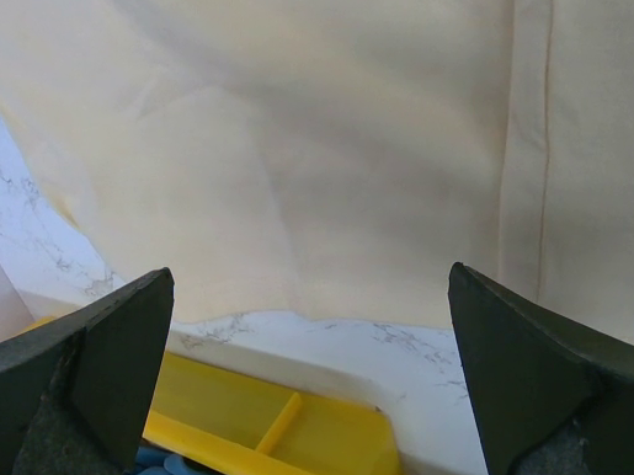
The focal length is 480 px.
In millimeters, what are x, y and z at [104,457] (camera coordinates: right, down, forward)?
(-45, 46, 102)

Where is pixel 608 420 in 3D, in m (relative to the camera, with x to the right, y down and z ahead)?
(0.042, 0.026, 0.070)

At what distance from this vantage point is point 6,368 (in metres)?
0.075

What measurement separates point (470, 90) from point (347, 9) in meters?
0.046

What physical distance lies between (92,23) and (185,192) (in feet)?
0.284

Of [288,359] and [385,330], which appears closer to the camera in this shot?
[385,330]

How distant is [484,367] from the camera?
0.120 meters

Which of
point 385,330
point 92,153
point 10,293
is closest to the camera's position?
point 385,330

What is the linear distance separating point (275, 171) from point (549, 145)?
106 millimetres

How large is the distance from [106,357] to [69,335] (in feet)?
0.044

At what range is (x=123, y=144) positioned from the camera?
246 millimetres

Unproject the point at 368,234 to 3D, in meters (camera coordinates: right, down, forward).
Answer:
(0.021, -0.001, 0.196)

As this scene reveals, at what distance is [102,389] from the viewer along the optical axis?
0.331 ft

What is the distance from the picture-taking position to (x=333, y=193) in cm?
19.4

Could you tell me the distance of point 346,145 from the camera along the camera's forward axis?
6.99 inches

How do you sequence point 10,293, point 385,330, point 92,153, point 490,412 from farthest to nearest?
point 10,293 > point 92,153 > point 385,330 > point 490,412

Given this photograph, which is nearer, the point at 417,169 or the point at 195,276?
the point at 417,169

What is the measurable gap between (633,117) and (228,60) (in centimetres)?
13.6

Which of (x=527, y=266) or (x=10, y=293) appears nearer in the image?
(x=527, y=266)

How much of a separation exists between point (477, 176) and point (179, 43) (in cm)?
12.8

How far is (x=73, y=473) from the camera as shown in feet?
0.294

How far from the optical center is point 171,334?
33.4 cm

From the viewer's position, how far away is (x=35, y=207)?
13.33 inches
